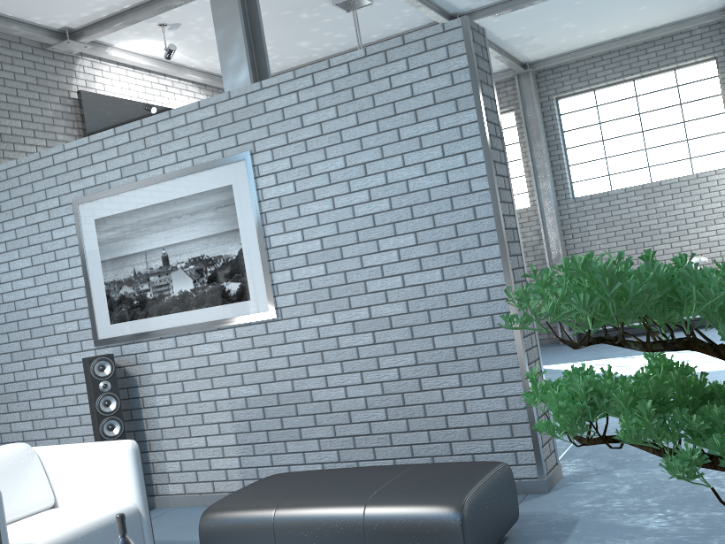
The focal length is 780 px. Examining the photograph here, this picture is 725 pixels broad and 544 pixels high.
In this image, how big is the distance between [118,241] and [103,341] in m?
0.68

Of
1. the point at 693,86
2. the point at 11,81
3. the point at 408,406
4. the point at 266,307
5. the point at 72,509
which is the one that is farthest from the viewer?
the point at 693,86

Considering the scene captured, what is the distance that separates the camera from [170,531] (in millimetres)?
4554

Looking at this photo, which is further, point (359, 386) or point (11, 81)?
point (11, 81)

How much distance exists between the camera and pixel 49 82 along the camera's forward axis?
292 inches

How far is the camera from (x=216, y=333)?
16.1 ft

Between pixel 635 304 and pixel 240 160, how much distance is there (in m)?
4.21

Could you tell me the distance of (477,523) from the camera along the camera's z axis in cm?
303

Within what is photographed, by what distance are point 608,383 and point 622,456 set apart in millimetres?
3938

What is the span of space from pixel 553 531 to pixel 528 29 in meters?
7.37

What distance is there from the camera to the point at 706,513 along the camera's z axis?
3281 mm

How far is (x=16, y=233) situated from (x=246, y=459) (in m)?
2.41

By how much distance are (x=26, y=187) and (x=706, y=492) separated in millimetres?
4745

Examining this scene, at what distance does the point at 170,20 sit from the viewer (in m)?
7.47

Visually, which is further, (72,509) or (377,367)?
(377,367)

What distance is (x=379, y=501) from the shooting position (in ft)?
10.3

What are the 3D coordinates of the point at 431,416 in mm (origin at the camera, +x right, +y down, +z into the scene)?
(379, 785, 4264)

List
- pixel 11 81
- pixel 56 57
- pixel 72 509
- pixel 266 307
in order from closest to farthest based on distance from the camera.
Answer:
pixel 72 509, pixel 266 307, pixel 11 81, pixel 56 57

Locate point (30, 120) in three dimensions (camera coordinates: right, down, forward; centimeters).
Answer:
(-297, -136, 715)

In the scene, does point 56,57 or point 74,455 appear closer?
point 74,455

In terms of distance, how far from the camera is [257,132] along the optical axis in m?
4.70

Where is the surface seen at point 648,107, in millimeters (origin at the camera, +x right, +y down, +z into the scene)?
(3960, -2277, 10681)

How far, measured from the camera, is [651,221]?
34.6 ft
